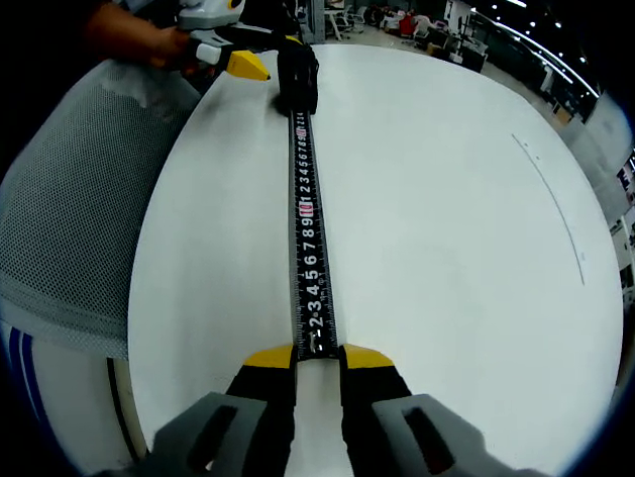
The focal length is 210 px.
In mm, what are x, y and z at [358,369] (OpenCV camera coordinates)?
(18, 56, 79)

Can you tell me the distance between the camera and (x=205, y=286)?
14.6cm

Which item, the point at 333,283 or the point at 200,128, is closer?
the point at 333,283

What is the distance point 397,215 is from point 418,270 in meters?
0.048

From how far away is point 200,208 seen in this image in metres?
0.178

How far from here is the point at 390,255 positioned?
0.153m

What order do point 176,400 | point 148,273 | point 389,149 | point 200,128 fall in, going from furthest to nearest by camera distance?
point 200,128 > point 389,149 > point 148,273 > point 176,400

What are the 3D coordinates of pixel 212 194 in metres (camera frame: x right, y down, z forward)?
(-0.100, -0.043, 0.184)

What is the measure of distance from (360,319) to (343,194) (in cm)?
10.2

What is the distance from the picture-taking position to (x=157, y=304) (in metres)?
0.139

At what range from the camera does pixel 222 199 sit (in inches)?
7.11

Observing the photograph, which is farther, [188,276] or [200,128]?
[200,128]

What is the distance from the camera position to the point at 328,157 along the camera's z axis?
198 mm

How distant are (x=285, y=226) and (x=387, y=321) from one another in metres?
0.103

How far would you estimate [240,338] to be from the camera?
5.11 inches

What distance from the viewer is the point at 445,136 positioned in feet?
0.716

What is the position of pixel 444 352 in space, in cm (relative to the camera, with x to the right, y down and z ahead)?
(9.2, 8.2, 11.9)

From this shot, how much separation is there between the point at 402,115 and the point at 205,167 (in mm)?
252

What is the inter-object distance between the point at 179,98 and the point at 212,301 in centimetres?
36.4

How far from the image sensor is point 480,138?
22.4 centimetres

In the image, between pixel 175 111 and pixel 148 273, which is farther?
pixel 175 111

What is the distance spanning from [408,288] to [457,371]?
80mm

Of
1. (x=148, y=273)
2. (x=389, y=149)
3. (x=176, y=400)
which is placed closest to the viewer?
(x=176, y=400)
